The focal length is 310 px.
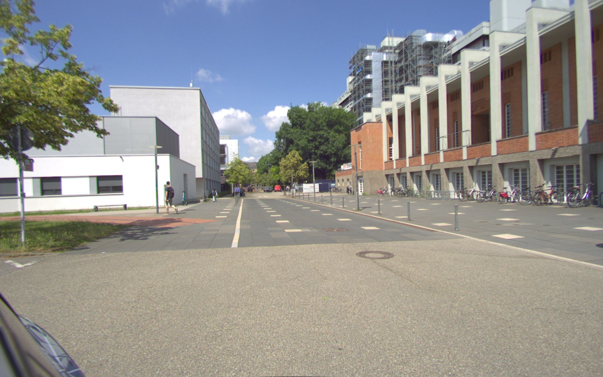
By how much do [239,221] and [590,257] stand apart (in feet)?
37.3

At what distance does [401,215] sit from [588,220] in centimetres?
692

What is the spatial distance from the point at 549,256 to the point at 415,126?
32.2 meters

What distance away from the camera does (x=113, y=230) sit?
11.1 m

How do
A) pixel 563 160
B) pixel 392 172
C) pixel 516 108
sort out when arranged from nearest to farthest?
pixel 563 160 → pixel 516 108 → pixel 392 172

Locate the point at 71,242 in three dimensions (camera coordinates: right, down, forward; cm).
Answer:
(-617, 147, 858)

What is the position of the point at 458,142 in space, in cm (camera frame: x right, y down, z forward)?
(1550, -420, 3010)

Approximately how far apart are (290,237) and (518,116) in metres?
22.2

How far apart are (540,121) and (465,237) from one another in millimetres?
14746

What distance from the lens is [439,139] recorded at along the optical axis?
3205 cm

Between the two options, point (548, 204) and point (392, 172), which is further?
point (392, 172)

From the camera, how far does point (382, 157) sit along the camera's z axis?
3924cm

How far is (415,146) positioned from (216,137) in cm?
5147

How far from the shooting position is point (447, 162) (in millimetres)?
26926

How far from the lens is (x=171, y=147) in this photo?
35145 millimetres

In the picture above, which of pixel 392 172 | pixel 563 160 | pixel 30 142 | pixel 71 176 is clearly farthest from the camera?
pixel 392 172

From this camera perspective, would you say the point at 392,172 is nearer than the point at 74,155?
No

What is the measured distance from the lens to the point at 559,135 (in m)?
17.4

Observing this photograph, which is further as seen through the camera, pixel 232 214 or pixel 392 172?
pixel 392 172

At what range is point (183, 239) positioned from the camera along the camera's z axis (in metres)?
9.13

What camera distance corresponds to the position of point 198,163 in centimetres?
4608

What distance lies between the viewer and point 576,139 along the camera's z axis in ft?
54.1

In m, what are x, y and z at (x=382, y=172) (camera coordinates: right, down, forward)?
(10.68, -1.85, 39.22)
